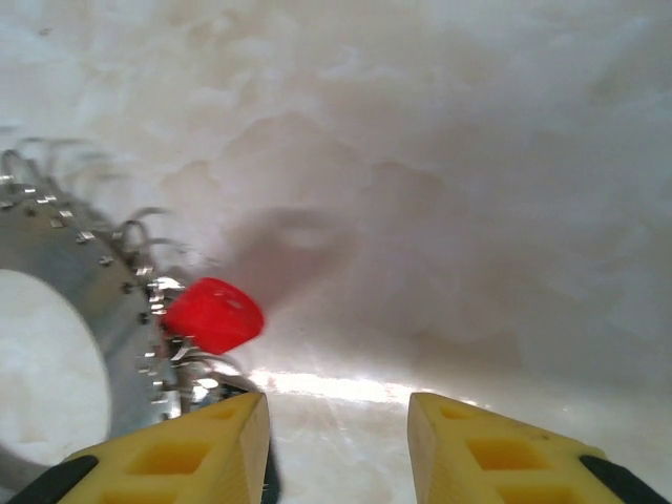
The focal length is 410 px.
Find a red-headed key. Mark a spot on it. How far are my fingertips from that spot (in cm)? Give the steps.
Where the fingertips would meet: pixel (339, 412), depth ≈ 9.3 cm
Red-headed key: pixel (213, 312), depth ≈ 12.2 cm
Forward = object depth - fingertip depth = 12.2 - 9.3 = 2.9 cm
Right of the fingertips ≈ -3.7 cm
Down from the fingertips ≈ -1.9 cm
Total distance = sqrt(forward^2 + right^2 + down^2) = sqrt(2.9^2 + (-3.7)^2 + (-1.9)^2) = 5.1 cm
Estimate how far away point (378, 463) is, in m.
0.129
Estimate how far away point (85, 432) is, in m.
0.157
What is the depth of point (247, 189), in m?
0.126
